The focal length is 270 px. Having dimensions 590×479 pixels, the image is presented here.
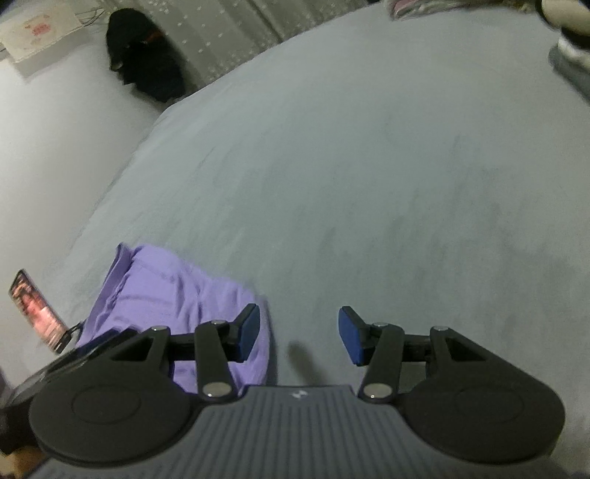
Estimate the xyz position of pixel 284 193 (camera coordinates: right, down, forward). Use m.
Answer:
(-0.014, -0.053, 0.287)

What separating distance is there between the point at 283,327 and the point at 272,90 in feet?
1.789

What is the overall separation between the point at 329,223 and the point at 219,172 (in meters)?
0.259

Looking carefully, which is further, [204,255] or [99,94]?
[99,94]

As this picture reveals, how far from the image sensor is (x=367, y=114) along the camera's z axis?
0.977 ft

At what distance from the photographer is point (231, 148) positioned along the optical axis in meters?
0.450

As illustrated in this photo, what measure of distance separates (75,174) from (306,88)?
1846 millimetres

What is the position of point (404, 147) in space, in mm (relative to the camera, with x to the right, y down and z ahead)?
(101, -90, 234)

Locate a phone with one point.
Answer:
(37, 310)

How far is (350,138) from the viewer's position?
0.937 ft

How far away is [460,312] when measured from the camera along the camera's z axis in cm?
13.6

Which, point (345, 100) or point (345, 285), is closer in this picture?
point (345, 285)

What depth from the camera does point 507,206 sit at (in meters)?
0.150

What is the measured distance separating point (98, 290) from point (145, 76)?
2.132 metres

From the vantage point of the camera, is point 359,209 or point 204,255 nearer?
point 359,209

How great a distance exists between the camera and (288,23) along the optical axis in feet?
5.269

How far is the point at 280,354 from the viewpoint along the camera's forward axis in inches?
7.14

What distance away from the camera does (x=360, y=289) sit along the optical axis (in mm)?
180
